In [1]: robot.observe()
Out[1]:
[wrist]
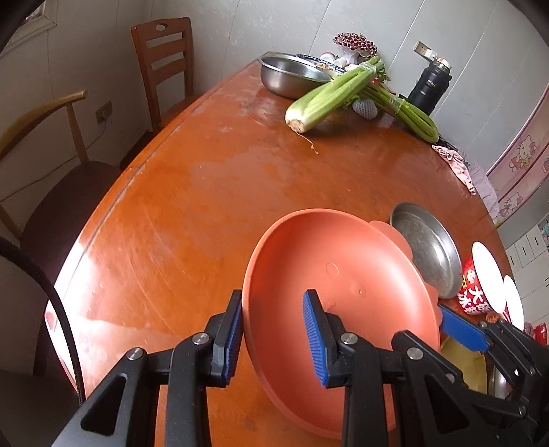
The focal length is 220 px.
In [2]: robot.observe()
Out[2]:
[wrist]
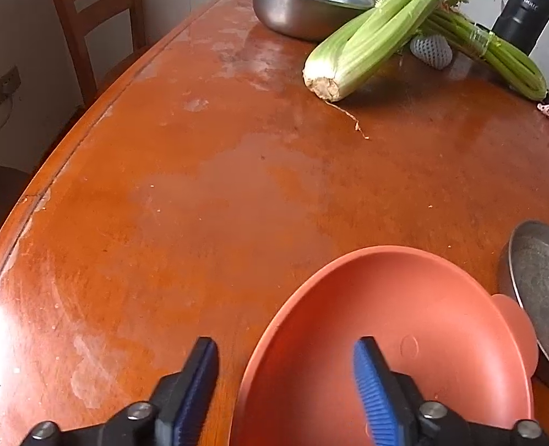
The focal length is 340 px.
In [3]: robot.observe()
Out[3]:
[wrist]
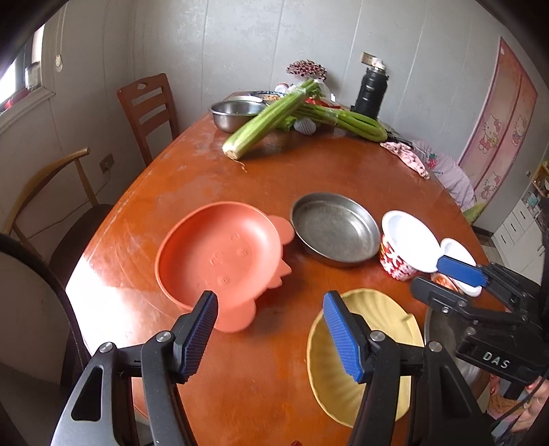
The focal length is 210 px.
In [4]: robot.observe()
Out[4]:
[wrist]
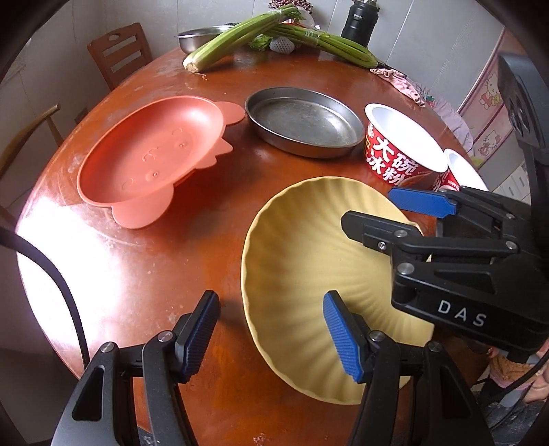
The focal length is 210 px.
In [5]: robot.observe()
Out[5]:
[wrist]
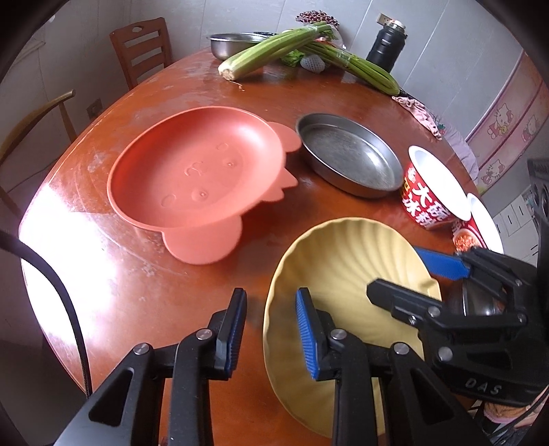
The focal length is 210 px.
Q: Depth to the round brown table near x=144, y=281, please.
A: about 12.1 centimetres
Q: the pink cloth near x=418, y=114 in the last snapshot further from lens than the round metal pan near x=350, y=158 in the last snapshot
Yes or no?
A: yes
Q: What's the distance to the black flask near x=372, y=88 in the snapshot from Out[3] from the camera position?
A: about 55.2 centimetres
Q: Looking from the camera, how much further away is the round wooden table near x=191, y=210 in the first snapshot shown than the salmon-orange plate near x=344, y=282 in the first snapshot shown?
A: about 5.0 centimetres
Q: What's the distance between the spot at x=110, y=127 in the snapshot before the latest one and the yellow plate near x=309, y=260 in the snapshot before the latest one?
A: about 30.0 centimetres
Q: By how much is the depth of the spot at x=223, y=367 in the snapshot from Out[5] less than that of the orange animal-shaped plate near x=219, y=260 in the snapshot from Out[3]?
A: 18.2 centimetres
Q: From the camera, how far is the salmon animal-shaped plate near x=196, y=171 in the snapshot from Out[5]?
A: about 16.7 centimetres
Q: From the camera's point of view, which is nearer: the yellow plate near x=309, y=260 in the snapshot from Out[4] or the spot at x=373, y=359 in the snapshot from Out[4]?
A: the spot at x=373, y=359 in the snapshot from Out[4]
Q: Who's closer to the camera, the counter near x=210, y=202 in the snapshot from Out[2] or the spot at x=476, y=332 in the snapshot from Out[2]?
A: the spot at x=476, y=332 in the snapshot from Out[2]
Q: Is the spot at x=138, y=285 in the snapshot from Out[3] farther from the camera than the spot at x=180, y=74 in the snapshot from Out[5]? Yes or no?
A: no
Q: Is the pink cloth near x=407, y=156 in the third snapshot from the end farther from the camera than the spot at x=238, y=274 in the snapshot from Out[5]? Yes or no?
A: yes
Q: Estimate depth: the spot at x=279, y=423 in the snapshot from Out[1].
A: about 10.7 centimetres
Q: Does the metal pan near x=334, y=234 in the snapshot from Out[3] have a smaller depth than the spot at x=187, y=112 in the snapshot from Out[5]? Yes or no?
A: no
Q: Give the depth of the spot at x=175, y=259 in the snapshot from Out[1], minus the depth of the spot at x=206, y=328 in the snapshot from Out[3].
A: 7.0 centimetres
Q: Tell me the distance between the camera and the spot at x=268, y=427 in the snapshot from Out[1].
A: about 10.4 centimetres
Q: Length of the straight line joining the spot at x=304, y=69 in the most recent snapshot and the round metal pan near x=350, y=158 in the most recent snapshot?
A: about 38.1 centimetres
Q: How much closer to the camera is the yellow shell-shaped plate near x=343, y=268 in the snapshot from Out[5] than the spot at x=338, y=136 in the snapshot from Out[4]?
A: 7.1 centimetres
